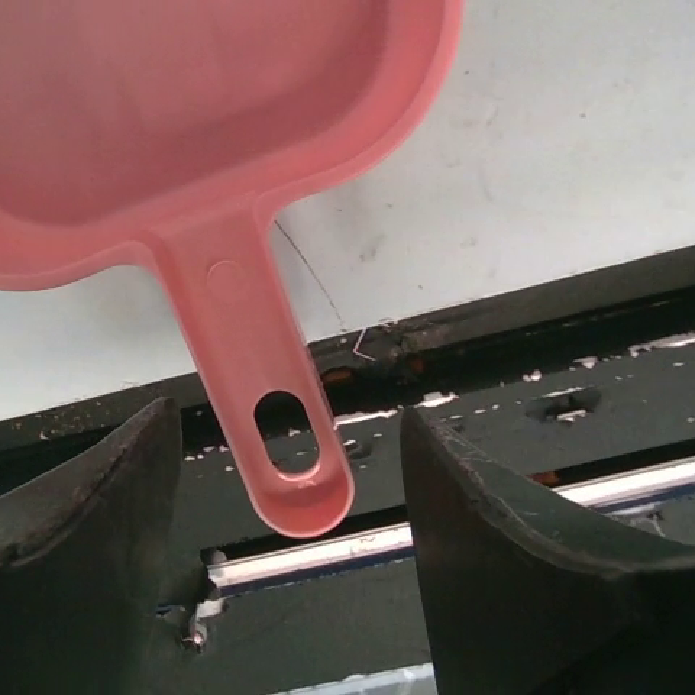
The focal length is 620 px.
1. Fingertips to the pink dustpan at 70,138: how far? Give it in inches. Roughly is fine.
Close to 4 in.
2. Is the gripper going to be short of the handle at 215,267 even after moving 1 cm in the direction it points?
yes
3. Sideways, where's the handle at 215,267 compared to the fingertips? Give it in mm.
16 mm to the left, approximately.
